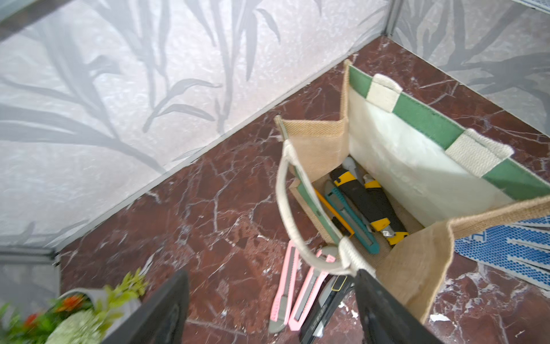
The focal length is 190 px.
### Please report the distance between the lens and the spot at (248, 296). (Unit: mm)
About 390 millimeters.

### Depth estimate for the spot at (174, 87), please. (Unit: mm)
About 427 millimeters.

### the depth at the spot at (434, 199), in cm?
About 27.6 centimeters.

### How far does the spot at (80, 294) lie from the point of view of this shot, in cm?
About 34.4 centimeters.

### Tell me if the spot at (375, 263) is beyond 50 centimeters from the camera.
No.

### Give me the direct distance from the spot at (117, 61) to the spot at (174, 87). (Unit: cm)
About 10.3 centimeters.

